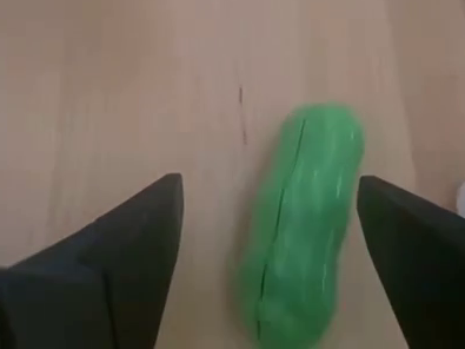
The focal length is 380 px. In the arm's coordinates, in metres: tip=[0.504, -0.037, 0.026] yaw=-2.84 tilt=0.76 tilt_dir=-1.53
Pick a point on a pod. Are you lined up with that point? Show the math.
Pod: at (304, 219)
Going straight down, the gripper lands at: (251, 208)
Error right in the picture ≈ 0.014 m
Error up in the picture ≈ -0.004 m
Picture right, in the arm's axes = (cos(yaw), sin(yaw)) = (cos(-2.84), sin(-2.84)) = (-0.955, -0.297)
Picture up, in the arm's axes = (-sin(yaw), cos(yaw)) = (0.297, -0.955)
Move = error right × picture right + error up × picture up = 0.014 × (-0.955, -0.297) + (-0.004) × (0.297, -0.955) = (-0.015, 0.000) m
Goal = tip + move = (0.504, -0.037) + (-0.015, 0.000) = (0.489, -0.037) m
Distance to move = √((-0.015)² + 0.000²) = 0.015 m
Lined up (within 0.02 m)? 0.015 < 0.02, so yes
